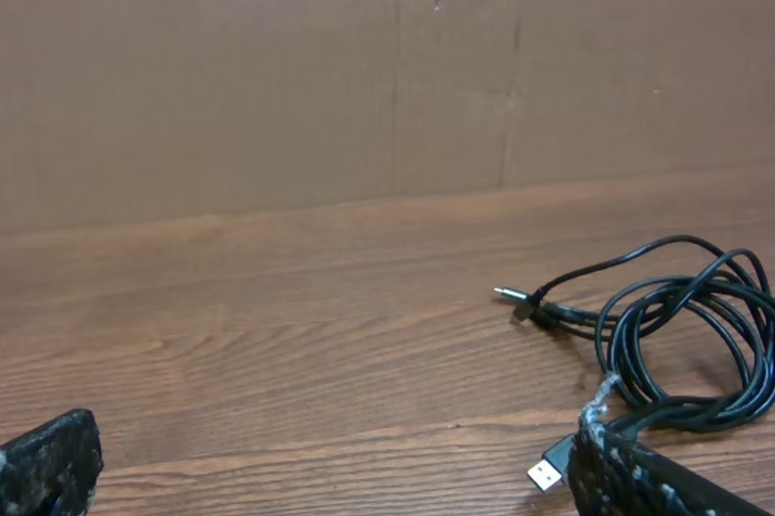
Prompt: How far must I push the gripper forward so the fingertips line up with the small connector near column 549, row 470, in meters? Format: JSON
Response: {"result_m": 0.102}

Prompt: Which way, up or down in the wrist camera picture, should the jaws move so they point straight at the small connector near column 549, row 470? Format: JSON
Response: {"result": "down"}

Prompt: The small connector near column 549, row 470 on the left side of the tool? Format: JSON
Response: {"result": false}

